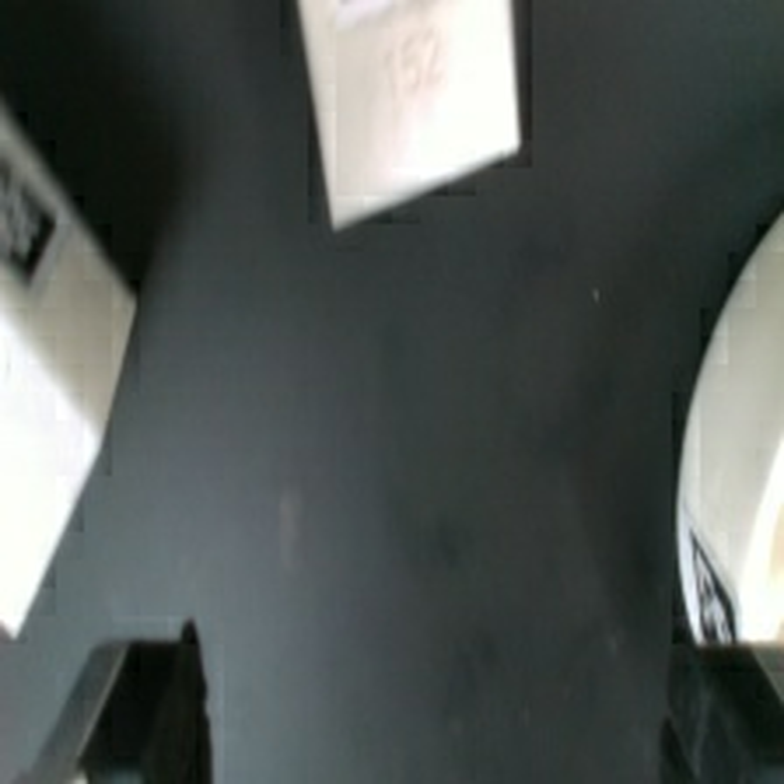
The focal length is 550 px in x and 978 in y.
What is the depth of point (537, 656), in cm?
16.2
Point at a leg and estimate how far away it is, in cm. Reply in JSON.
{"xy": [414, 99], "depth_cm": 10.0}
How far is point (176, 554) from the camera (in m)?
0.156
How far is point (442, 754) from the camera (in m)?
0.169
